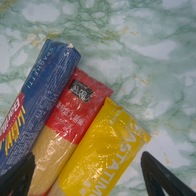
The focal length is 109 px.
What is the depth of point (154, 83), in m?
0.181
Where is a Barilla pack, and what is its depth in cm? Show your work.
Position in the image: (26, 115)
Endpoints: (8, 111), (42, 129)
Apparent size = √((42 − 8)² + (129 − 111)²) = 38 px
True size ≈ 6.1 cm
Distance from the camera = focal length × true size / apparent size = 109 × 6.1 / 38 = 17.5 cm
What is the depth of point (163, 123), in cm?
17.6
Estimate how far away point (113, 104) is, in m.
0.166
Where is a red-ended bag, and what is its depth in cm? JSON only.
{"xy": [74, 108], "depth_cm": 17.1}
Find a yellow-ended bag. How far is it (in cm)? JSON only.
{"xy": [108, 144], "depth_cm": 16.1}
